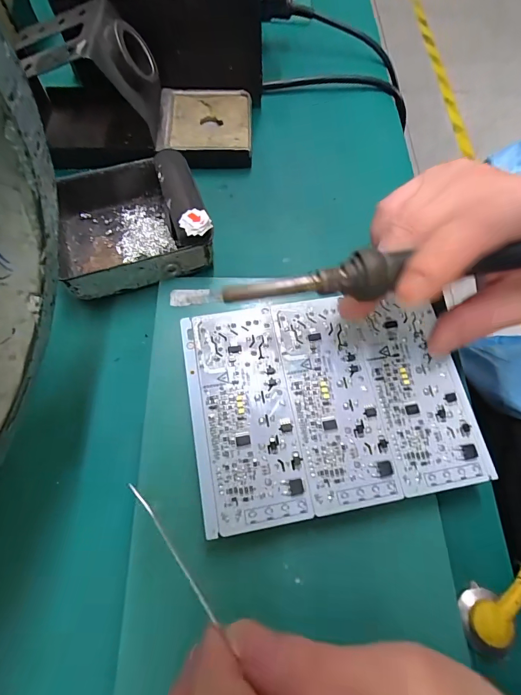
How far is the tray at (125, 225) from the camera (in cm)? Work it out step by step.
Edges: (59, 268), (213, 227)
Actual span ≈ 9.8 cm
Apparent span = √((213 − 59)² + (268 − 227)²) = 159 px
Focal length ≈ 370 px
Distance from the camera = focal length × actual span ÷ apparent span = 370 × 9.8 ÷ 159 = 22.8 cm
